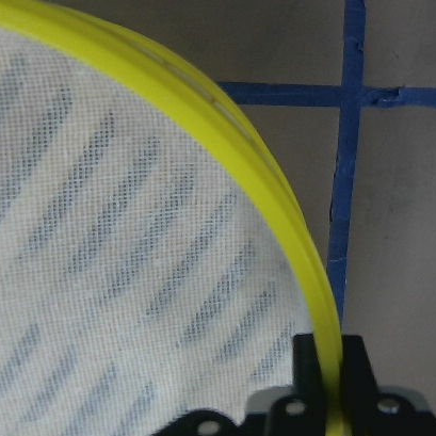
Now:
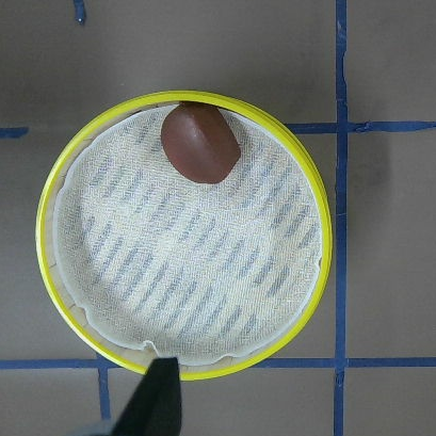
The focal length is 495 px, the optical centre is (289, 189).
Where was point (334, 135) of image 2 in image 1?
[334, 111]
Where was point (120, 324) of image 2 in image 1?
out of view
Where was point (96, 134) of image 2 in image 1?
out of view
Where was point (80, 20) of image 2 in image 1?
out of view
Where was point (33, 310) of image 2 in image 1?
out of view
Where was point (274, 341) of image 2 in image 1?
out of view
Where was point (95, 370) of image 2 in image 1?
out of view
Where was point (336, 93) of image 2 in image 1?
[344, 25]
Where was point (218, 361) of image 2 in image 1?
out of view
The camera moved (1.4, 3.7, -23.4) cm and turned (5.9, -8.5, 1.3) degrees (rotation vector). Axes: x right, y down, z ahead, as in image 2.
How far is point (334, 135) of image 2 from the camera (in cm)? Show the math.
Same point in image 1: (334, 111)
Lens distortion: small
Without the rotation = (334, 111) rotated by (-5.9, 8.5, -1.3) degrees = (407, 160)
Disparity in x = 407 − 334 = 73 px
Pixels from centre = 407 − 289 = 118 px
Depth = (focal length × move right − pixels from centre × move ahead) / disparity = (495 × 1.4 − 118 × (-23.4)) / 73 = (693 − (-2761.2)) / 73 = 3454.2 / 73 = 47.3 cm
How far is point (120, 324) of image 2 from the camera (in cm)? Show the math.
Same point in image 1: out of view, so can't triangulate
Depth ≈ 40.5 cm
